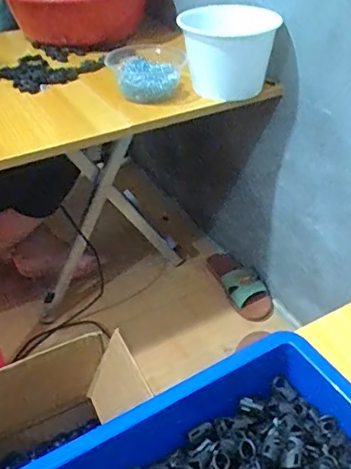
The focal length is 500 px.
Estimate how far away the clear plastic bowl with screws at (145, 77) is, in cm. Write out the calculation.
Edge pixels: (104, 63), (185, 63)
Physical size ~ 13.9 cm
Size in pixels = 185 - 104 = 81 px
Depth = focal length * physical size / size in pixels = 500 * 13.9 / 81 = 85.8 cm
